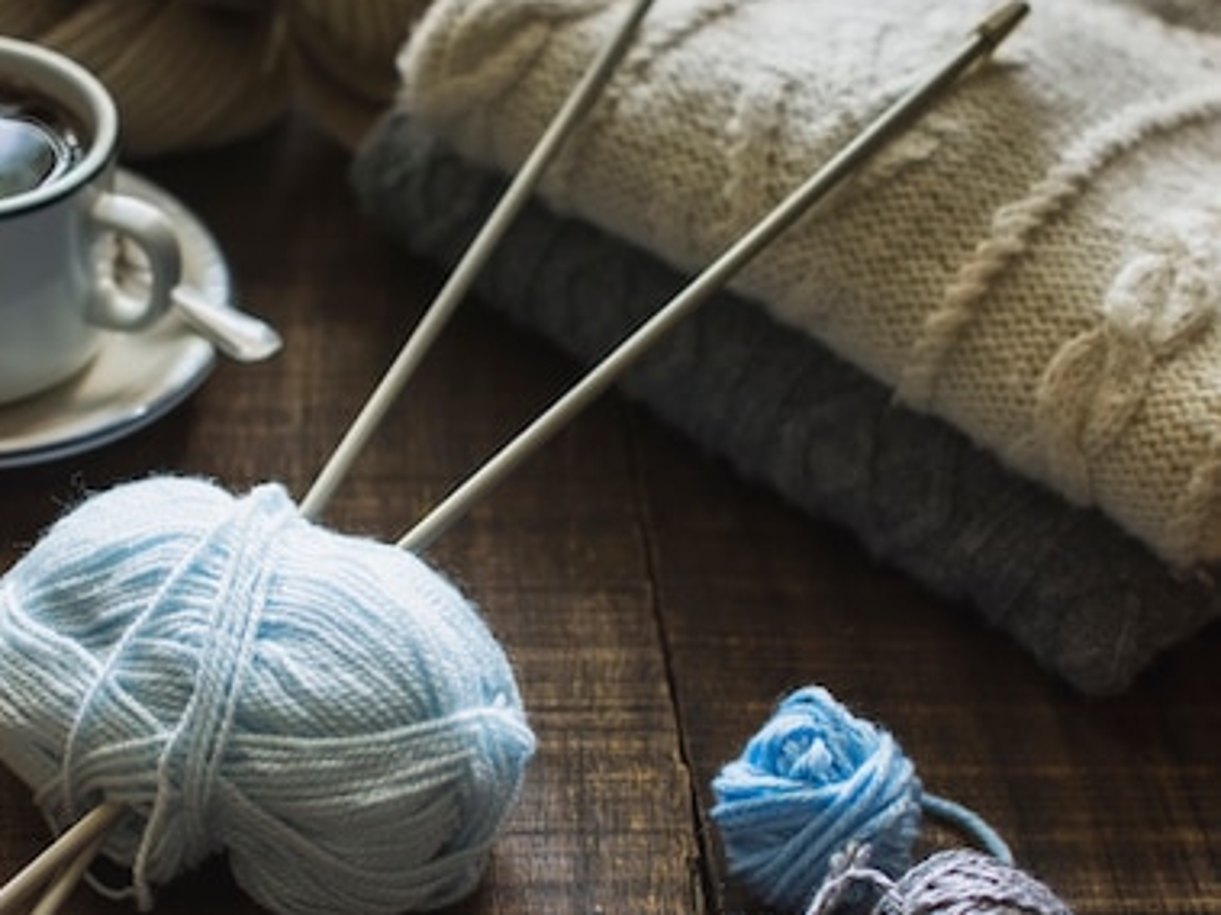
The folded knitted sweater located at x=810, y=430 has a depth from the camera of 97.2 cm.
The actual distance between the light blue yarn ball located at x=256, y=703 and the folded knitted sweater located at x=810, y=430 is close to 21.5 cm.
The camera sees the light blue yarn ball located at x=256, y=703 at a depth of 83.8 cm.
